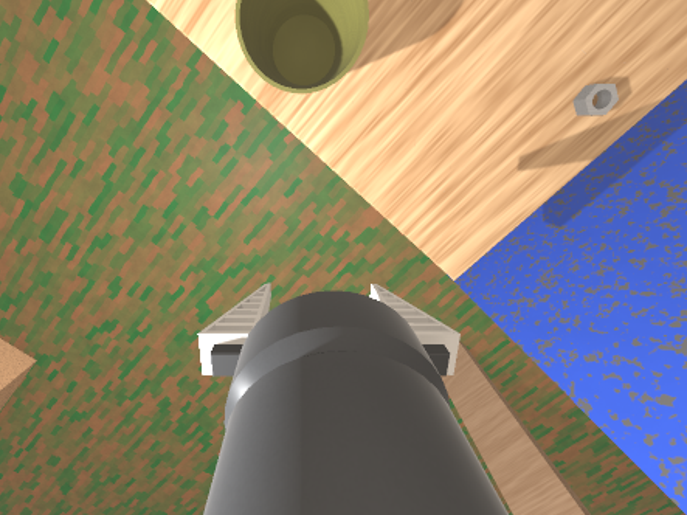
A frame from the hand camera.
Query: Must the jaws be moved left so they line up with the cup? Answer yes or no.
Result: yes
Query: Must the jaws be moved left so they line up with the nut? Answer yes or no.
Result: no
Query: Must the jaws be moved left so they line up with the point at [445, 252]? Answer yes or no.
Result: no
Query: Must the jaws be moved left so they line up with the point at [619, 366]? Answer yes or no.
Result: no
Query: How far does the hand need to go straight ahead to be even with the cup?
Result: approx. 6.0 inches
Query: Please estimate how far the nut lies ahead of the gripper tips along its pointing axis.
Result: approx. 5.8 inches
